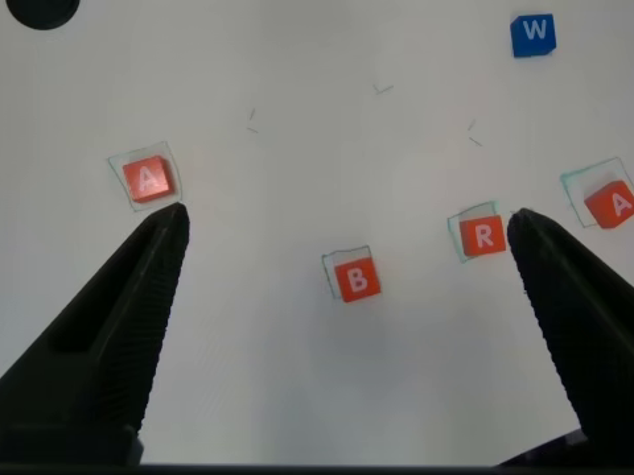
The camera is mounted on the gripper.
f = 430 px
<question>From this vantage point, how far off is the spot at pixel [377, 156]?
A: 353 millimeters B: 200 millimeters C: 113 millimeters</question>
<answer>A</answer>
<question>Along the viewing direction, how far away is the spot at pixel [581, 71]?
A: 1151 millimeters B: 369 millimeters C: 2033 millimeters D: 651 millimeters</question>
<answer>B</answer>
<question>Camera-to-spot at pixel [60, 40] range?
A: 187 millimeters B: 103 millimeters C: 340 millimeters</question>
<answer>C</answer>
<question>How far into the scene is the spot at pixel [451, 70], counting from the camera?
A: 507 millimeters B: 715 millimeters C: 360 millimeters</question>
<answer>C</answer>
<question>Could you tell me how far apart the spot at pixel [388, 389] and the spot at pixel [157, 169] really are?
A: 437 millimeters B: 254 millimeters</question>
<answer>B</answer>
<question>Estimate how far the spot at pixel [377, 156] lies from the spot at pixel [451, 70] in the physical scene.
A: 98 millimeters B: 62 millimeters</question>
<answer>A</answer>
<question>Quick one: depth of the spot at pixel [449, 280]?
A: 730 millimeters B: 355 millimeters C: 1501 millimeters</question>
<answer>B</answer>
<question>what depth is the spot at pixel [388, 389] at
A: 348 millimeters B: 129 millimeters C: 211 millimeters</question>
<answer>A</answer>
